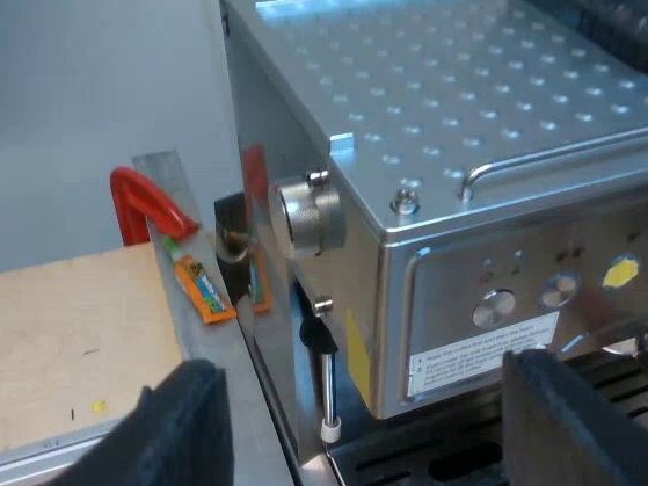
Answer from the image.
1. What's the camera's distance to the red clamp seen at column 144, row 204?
69.5 cm, roughly.
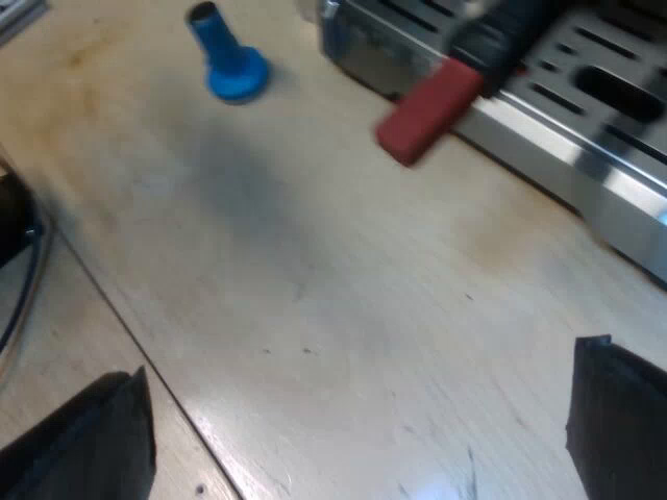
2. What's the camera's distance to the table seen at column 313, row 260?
41.9 cm, roughly.
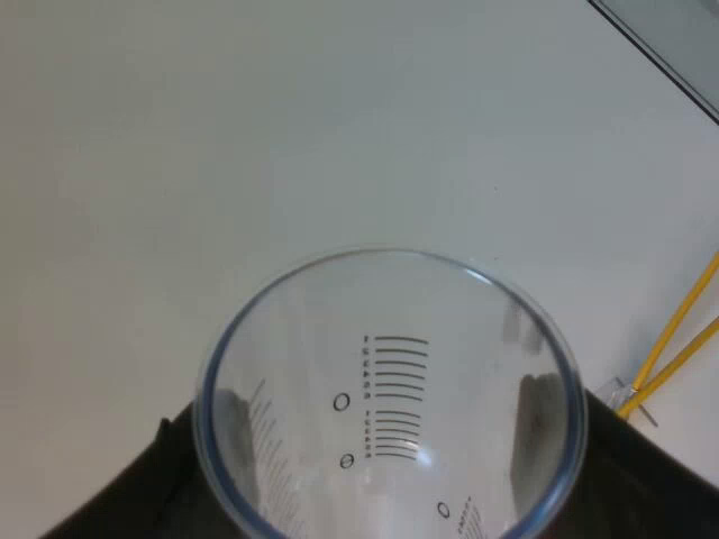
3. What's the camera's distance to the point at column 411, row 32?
77.7 cm, roughly.
